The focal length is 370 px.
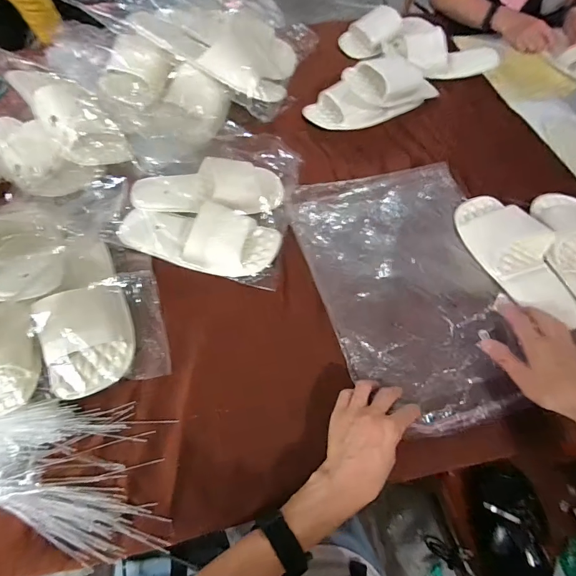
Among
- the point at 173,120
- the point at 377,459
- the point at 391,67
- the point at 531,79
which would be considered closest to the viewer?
the point at 377,459

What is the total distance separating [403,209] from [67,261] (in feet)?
1.636

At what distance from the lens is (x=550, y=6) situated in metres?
1.335

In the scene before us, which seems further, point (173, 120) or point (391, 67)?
point (391, 67)

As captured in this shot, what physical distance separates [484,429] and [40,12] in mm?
1506

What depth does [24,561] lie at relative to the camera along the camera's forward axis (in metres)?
0.339

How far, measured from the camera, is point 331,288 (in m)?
0.506

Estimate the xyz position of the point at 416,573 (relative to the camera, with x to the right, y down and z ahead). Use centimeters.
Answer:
(34.8, 78.2, 99.7)

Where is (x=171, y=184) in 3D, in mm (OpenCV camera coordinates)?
(-193, -169, 603)

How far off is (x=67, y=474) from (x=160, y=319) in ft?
0.646

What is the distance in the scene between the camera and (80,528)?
0.358 m

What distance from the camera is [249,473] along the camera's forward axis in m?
0.388

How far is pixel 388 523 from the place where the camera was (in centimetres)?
104.4

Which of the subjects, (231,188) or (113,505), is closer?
(113,505)

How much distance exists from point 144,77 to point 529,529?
1.020 meters

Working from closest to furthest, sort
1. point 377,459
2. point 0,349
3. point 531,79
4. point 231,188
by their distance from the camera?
point 377,459, point 0,349, point 231,188, point 531,79

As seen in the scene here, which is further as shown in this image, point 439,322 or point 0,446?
point 439,322

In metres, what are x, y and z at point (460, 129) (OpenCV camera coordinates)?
(0.332, -0.307, 0.752)

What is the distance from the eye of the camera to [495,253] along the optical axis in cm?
56.6

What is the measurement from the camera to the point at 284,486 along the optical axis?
37.9 centimetres

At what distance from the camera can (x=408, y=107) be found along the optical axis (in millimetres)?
754

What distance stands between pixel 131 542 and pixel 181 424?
122 mm

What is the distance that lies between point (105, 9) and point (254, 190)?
1.220ft
